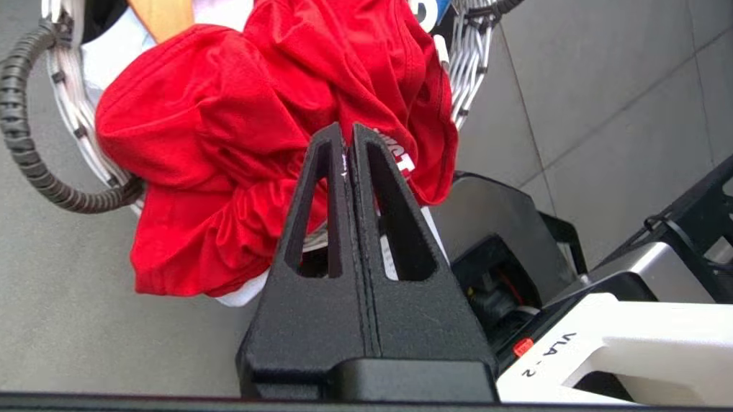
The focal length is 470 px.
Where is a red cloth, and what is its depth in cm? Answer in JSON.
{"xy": [214, 108], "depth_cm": 28.7}
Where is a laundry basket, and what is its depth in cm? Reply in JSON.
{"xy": [74, 2], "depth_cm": 32.3}
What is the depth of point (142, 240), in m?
0.319
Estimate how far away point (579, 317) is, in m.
0.417
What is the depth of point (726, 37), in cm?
118.7
